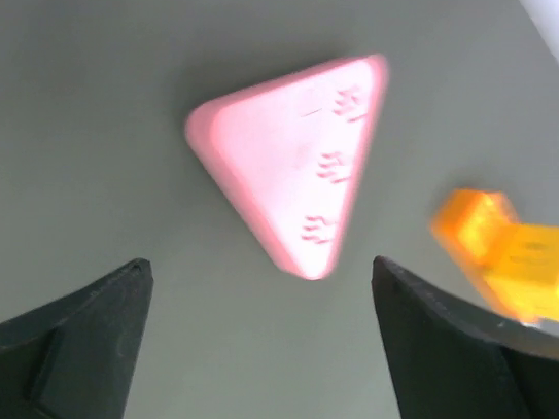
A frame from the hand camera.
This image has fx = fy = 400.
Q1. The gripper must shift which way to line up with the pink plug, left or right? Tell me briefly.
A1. It's right for the pink plug.

